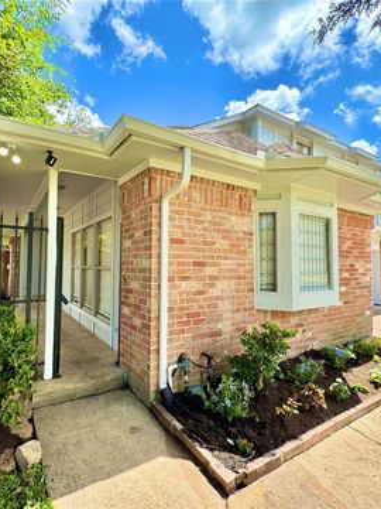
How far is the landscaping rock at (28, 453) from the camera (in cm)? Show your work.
Endpoints: (28, 440), (28, 469)
True size ~ 23.8 cm
Apparent size = 469 - 440 = 29 px
Focal length ~ 280 px
Distance from the camera = focal length * true size / apparent size = 280 * 23.8 / 29 = 229.8 cm
